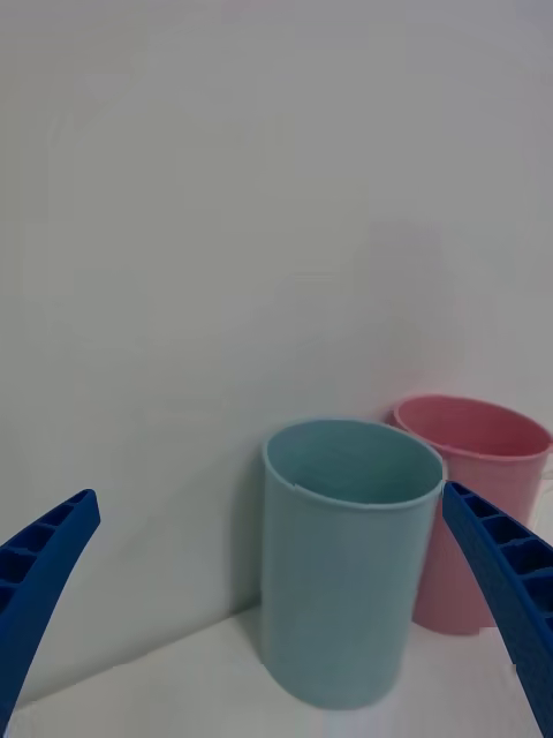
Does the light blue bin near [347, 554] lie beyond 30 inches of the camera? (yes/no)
no
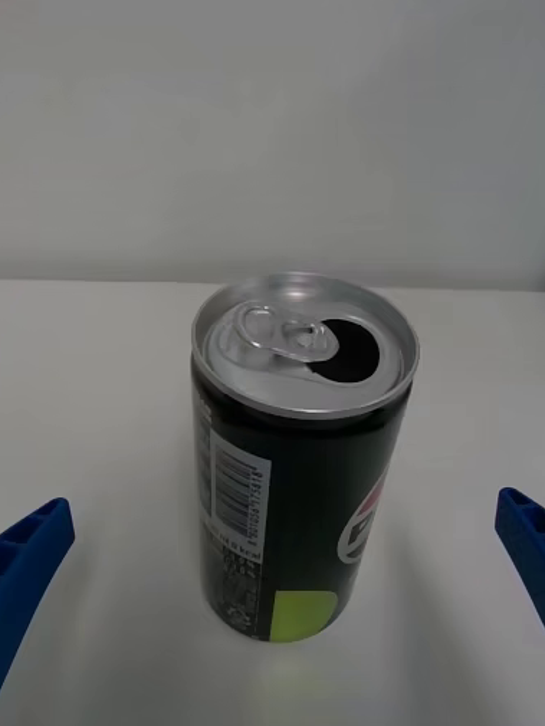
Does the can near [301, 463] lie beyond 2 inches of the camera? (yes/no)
yes
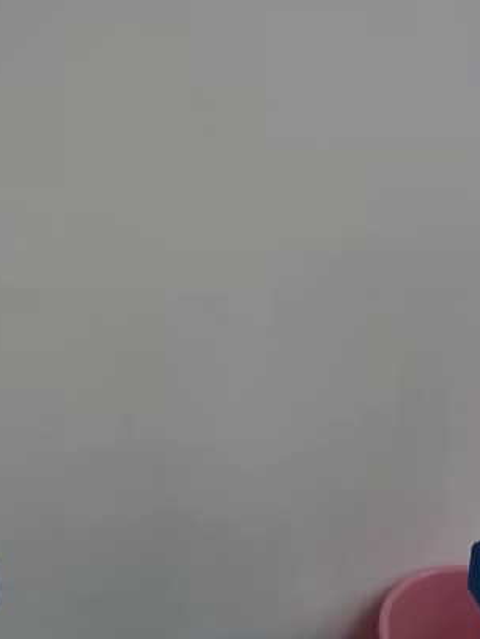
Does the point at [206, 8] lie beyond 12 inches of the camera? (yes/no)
no
